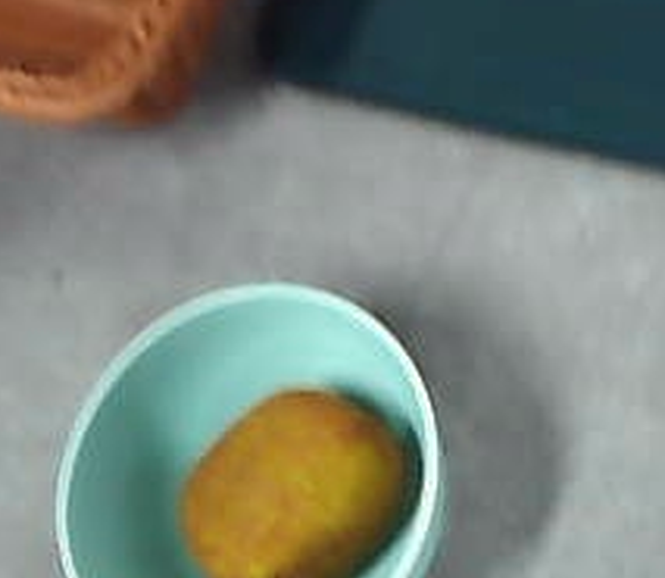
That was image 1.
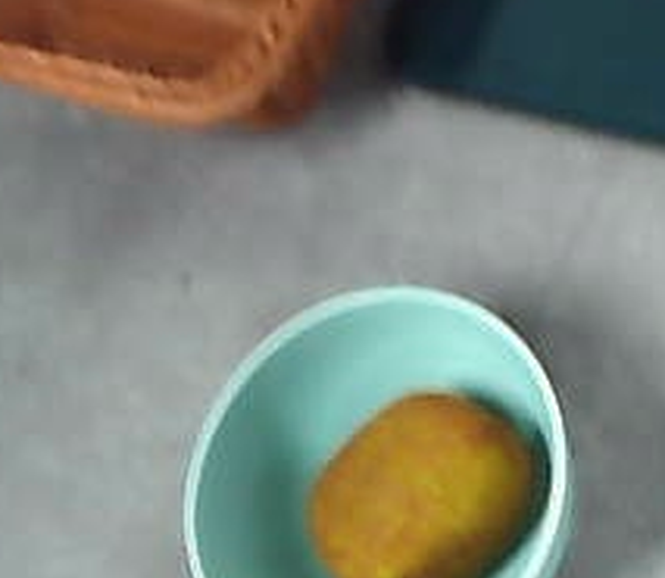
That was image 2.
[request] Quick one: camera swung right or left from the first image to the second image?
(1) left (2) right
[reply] 1
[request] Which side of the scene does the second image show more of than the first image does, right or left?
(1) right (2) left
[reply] 2
